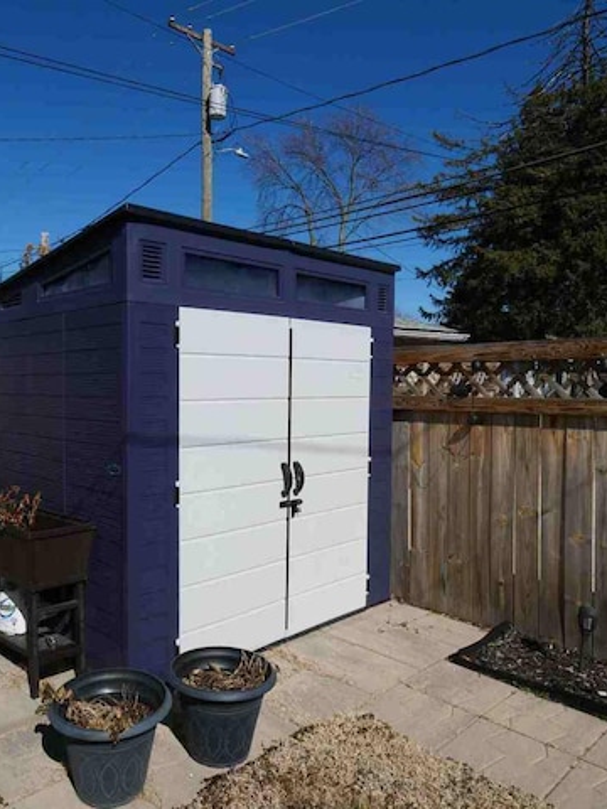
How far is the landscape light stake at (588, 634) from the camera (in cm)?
369.5
